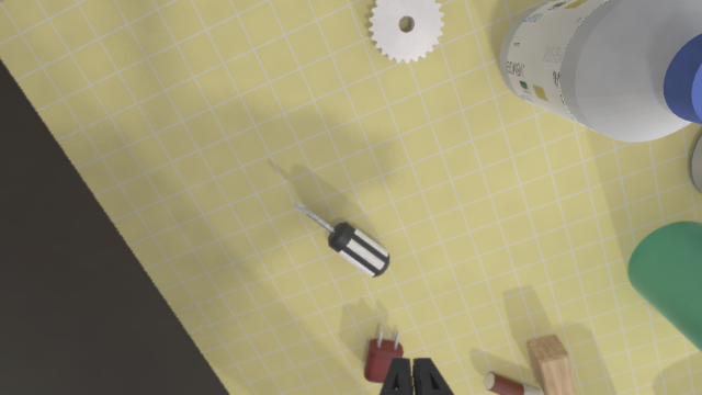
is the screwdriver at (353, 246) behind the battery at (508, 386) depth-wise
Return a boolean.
false
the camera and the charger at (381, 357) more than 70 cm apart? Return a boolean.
false
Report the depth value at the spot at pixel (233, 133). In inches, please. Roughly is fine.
roughly 11 in
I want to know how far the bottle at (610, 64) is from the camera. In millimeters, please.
roughly 158 mm
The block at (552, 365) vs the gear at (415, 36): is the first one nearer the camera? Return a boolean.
false
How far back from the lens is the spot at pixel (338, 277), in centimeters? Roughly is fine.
roughly 32 cm
